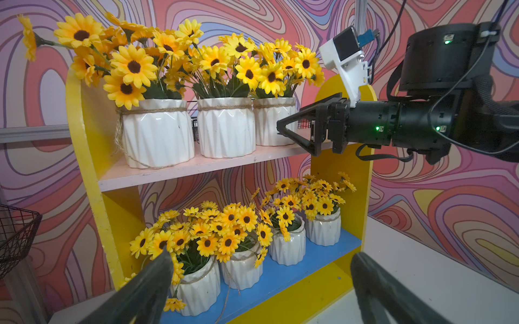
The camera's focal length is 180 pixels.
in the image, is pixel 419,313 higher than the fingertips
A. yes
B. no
B. no
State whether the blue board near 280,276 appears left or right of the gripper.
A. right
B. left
A. right
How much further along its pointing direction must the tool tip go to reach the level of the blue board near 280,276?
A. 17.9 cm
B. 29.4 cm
A. 17.9 cm
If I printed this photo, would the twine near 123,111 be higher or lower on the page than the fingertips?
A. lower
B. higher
B. higher
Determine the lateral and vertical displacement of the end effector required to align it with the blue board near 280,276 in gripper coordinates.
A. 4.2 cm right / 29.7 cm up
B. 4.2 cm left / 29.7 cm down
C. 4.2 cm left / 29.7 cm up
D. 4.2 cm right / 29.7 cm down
D. 4.2 cm right / 29.7 cm down
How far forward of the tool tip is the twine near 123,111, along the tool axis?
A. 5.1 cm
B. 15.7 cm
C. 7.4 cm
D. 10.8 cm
B. 15.7 cm
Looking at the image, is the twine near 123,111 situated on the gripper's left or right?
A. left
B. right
A. left
